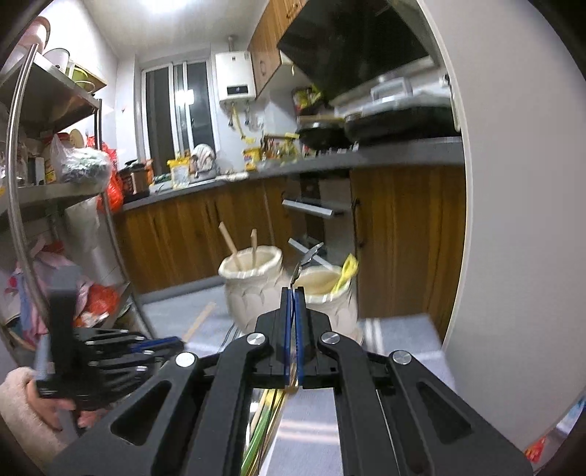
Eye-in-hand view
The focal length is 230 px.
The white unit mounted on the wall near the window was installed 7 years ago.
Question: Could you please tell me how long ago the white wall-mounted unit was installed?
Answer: 7 years ago

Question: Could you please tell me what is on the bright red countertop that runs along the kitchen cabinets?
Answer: The countertop is dark grey, not red.

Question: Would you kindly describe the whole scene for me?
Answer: This is a kitchen with brown wooden cabinets under a dark grey countertop, and a metal shelving rack full of household items on the left. Black gripper parts reach in from the bottom, with cream-coloured containers holding long utensils just beyond them. A window and a white wall-mounted unit can be seen at the back, and a plain pale surface fills the right side.

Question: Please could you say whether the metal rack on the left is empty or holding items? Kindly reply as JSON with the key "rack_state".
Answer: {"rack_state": "holding items"}

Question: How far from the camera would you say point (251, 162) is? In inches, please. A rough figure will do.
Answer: 73

